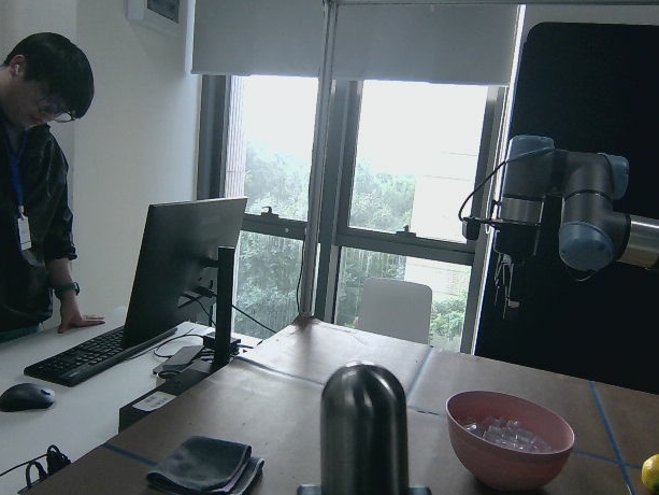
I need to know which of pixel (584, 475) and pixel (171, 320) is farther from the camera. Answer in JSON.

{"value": "pixel (171, 320)"}

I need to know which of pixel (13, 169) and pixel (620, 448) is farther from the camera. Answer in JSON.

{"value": "pixel (13, 169)"}

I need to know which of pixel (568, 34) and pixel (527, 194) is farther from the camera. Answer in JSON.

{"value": "pixel (568, 34)"}

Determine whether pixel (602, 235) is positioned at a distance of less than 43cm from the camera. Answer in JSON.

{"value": false}

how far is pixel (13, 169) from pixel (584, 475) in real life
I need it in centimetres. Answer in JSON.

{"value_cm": 143.7}

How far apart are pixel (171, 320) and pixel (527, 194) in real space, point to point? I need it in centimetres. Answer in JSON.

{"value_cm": 85.0}

